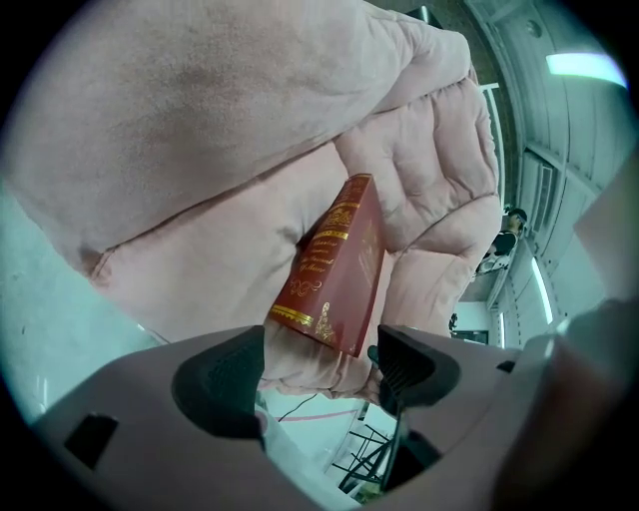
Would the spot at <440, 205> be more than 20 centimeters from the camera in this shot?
Yes.
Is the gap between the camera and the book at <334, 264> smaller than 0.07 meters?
No.
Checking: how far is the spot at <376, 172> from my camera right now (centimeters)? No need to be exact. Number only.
30
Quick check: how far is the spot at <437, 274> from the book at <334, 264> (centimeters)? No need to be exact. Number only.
33
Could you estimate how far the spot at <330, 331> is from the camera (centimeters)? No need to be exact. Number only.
14
